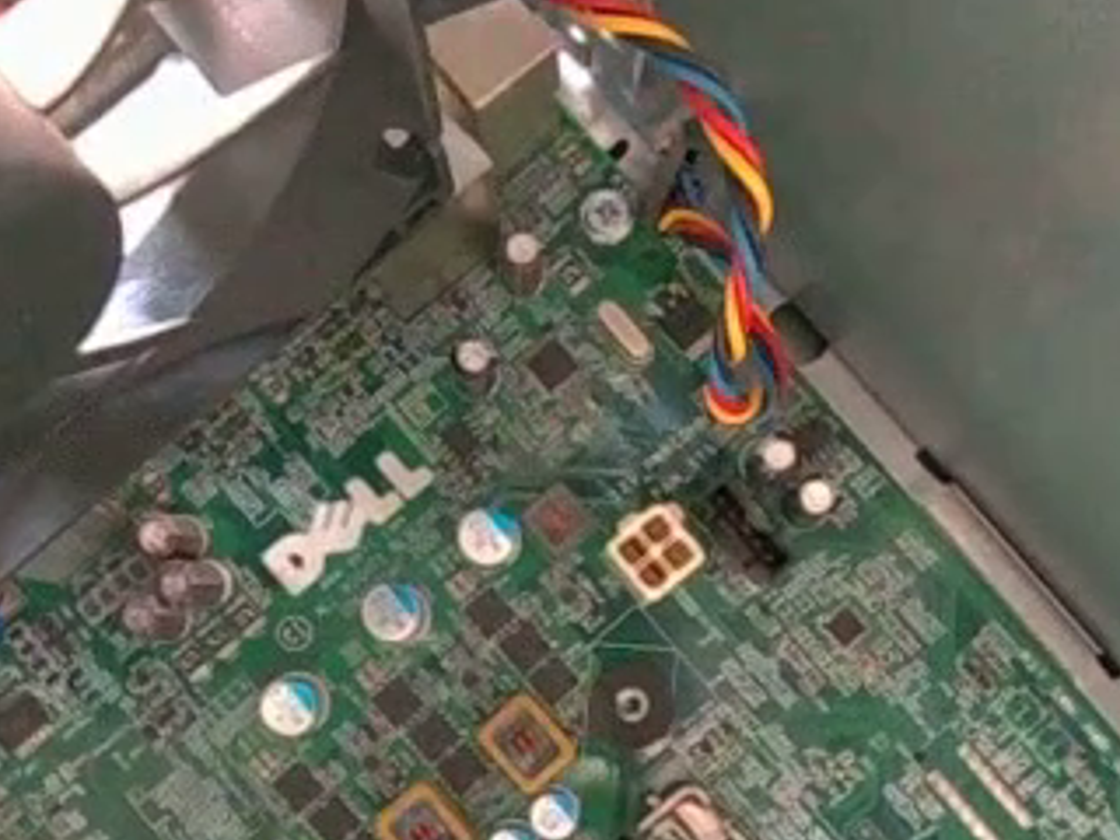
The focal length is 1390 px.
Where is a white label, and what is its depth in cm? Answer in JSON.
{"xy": [334, 530], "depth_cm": 19.8}
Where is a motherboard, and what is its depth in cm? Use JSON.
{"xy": [484, 722], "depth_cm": 19.1}
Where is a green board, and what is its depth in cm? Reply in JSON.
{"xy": [873, 715], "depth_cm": 19.7}
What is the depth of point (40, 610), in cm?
19.7
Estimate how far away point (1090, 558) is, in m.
0.189
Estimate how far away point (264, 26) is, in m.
0.125
